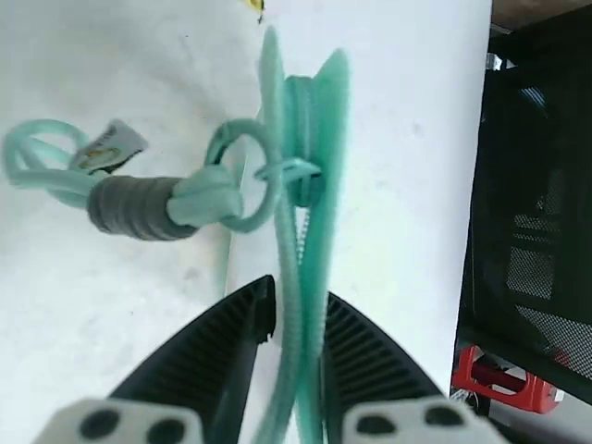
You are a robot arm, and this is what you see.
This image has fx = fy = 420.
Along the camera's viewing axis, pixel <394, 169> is 39.9 cm out.
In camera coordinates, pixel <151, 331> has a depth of 26.1 cm.
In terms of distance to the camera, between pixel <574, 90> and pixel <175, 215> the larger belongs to pixel <574, 90>.
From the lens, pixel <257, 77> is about 28.9 cm away.
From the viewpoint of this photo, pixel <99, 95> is 22.6 cm away.
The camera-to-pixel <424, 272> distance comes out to 45.5 cm.
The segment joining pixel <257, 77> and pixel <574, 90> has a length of 44.4 cm.
